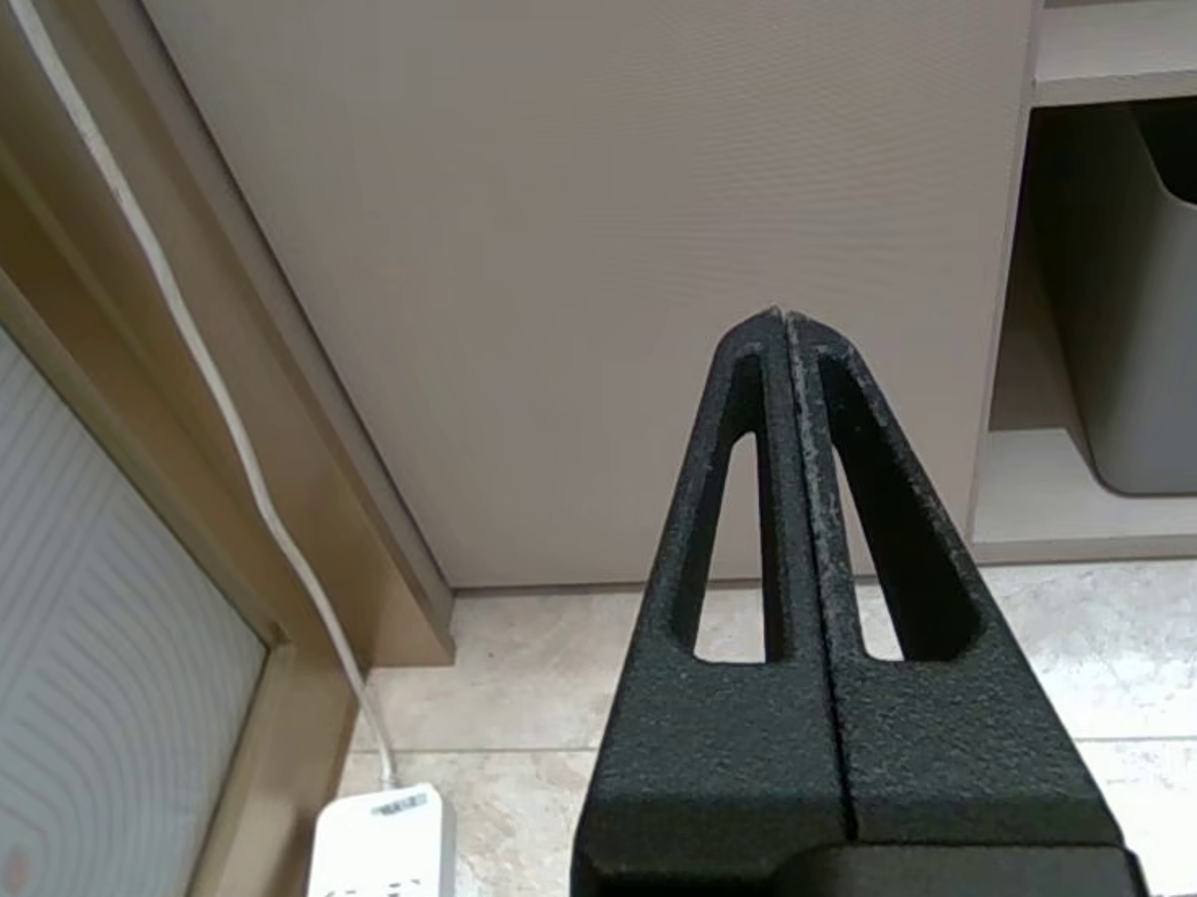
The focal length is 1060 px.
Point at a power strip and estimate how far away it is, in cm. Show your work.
Pixel: (385, 832)
Endpoints: (311, 860), (453, 860)
Size in the image = 453 − 311 = 142 px
Real size ≈ 10.0 cm
Depth = focal length × real size / size in the image = 1060 × 10.0 / 142 = 74.6 cm
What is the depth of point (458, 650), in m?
0.875
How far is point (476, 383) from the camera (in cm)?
68.3
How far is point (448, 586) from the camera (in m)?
0.889
